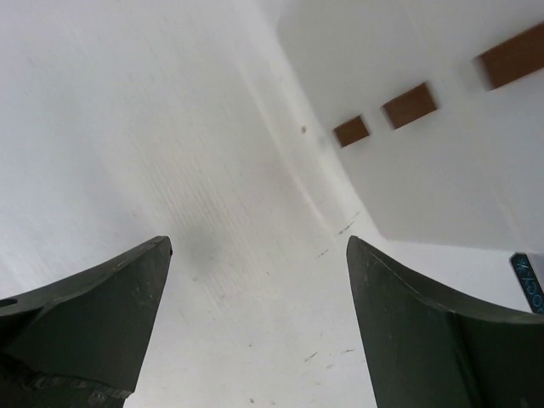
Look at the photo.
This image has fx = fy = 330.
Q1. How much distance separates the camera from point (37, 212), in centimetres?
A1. ~25.8 centimetres

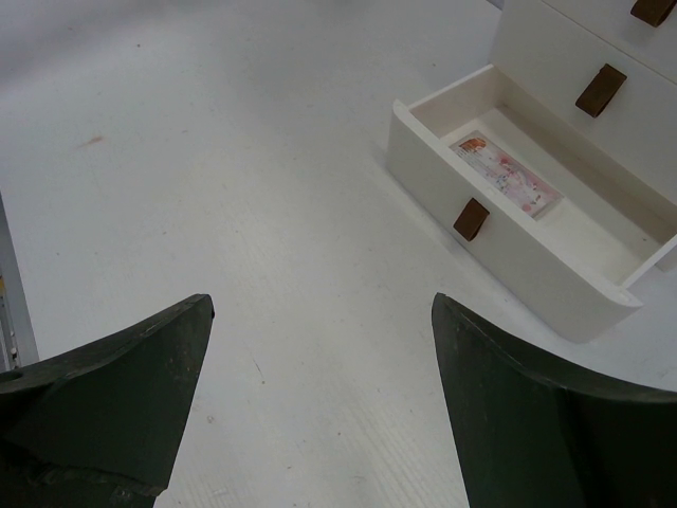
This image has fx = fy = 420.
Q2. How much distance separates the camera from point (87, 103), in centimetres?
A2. ~51.2 centimetres

